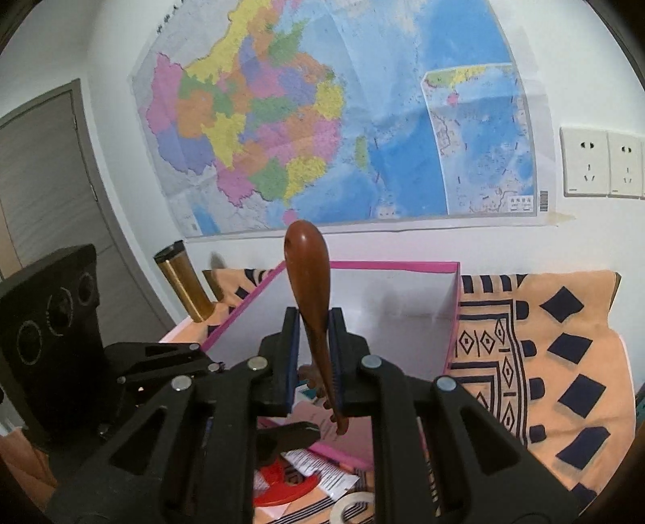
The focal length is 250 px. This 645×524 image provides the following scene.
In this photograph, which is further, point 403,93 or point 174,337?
point 174,337

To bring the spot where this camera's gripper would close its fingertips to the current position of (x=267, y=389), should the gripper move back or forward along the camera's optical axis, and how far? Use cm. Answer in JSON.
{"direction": "back", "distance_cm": 5.9}

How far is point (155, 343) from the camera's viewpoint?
138mm

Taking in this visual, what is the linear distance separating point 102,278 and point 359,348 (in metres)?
1.531

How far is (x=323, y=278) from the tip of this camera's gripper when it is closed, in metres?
0.033

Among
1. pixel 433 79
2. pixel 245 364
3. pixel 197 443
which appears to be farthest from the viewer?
pixel 433 79

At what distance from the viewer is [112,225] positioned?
108.4 cm

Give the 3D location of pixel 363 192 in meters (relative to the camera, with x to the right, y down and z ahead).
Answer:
(0.074, -0.088, 0.348)

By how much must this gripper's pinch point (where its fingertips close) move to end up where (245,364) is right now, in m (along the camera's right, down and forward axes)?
(-0.024, 0.002, -0.052)

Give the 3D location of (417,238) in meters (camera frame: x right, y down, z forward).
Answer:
(0.152, -0.022, 0.339)

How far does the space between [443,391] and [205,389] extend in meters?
0.076

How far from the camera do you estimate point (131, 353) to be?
12.3cm

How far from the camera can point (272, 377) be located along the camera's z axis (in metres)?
0.075

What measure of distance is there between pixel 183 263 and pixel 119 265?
3.366ft

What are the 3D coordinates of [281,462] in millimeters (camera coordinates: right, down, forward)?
(-37, 247, 213)

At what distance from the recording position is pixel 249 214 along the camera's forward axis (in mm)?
511

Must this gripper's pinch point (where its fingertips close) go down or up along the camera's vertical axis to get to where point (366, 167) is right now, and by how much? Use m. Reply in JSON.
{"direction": "up", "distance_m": 0.156}

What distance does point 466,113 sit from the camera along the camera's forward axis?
214mm

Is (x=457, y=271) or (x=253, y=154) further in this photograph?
(x=253, y=154)

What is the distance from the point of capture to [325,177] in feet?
1.213

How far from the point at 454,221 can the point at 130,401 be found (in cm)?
37.9

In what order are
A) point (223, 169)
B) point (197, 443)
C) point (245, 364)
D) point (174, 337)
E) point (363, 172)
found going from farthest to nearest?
point (174, 337)
point (223, 169)
point (363, 172)
point (245, 364)
point (197, 443)

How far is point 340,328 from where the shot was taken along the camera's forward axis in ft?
0.330

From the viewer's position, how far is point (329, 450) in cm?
14.6

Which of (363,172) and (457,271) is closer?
(457,271)

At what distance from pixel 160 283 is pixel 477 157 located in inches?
60.95

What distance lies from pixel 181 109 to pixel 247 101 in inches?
9.25
